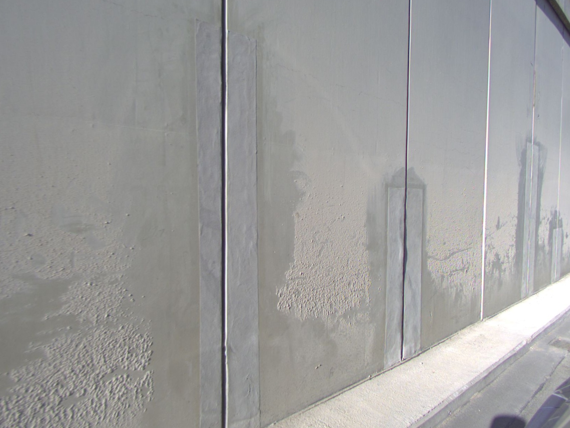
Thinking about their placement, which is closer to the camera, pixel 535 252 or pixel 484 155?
pixel 484 155

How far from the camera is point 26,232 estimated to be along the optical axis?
4.68 feet

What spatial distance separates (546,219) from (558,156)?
1.34 m

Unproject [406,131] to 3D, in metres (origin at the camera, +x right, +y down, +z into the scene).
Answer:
(1.10, -0.72, 3.36)

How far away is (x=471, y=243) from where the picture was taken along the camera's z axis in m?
4.52

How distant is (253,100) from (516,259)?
519 centimetres

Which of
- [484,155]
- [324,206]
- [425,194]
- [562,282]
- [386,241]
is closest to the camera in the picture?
[324,206]

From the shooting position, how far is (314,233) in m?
2.58

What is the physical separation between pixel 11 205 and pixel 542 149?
748 centimetres

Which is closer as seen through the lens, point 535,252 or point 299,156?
point 299,156

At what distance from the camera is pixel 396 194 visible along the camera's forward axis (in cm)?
329

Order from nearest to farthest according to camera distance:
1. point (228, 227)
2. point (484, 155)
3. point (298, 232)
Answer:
point (228, 227) → point (298, 232) → point (484, 155)

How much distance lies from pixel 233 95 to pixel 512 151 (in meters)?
4.80

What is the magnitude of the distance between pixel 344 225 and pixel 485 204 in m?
2.88

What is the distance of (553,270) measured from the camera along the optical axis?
724 centimetres

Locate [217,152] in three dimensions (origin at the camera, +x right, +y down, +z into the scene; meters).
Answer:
(-0.37, -0.32, 1.96)

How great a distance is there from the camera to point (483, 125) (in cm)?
463

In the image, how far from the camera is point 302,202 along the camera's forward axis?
8.18 feet

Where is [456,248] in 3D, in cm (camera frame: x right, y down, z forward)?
(195, 37, 424)

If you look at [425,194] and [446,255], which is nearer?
[425,194]

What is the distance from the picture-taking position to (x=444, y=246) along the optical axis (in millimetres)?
4004

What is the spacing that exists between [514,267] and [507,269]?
36 centimetres

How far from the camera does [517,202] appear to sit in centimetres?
561
